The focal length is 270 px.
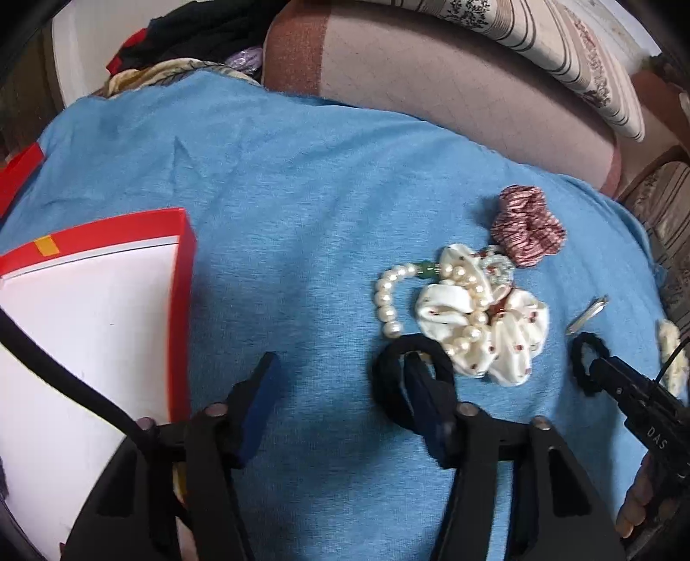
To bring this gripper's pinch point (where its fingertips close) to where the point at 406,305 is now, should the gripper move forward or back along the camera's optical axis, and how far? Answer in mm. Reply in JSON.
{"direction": "forward", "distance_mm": 19}

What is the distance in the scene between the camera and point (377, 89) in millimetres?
306

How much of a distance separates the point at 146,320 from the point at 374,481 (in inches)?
5.52

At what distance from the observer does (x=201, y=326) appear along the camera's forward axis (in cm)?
12.2

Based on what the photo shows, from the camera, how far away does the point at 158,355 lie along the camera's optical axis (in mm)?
105

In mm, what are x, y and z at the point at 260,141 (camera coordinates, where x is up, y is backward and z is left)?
(137, -212, 77)

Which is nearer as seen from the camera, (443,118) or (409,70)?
(409,70)

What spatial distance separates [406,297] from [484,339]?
5.2 cm

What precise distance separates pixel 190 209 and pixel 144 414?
137 millimetres

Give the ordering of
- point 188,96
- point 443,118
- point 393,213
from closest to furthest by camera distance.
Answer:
point 393,213
point 188,96
point 443,118

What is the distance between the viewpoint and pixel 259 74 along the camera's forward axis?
1.061 ft

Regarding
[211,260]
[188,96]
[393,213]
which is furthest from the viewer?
[188,96]

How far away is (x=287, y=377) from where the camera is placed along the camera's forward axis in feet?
0.387

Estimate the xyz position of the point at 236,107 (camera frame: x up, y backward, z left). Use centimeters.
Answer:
(22.8, -25.7, 13.4)

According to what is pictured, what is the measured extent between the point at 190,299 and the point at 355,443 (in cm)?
11.3

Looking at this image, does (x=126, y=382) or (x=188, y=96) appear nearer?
(x=126, y=382)

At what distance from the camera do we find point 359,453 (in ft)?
0.347

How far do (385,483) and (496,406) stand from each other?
7.8 centimetres

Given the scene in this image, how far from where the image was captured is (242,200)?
0.170m

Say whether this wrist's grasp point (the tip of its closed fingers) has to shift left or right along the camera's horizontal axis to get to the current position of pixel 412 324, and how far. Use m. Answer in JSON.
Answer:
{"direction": "right", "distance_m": 0.039}

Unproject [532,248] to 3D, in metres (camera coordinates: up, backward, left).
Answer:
(0.032, -0.173, -0.153)

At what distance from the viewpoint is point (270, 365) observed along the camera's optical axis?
10.0cm

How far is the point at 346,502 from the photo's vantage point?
92 millimetres

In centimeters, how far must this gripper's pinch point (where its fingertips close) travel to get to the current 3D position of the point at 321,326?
1.9

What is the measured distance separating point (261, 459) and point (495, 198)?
29.2cm

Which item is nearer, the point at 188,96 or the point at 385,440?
the point at 385,440

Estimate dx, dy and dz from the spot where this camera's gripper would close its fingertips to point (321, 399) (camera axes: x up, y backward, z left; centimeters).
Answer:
(-1.7, 1.5, 1.0)
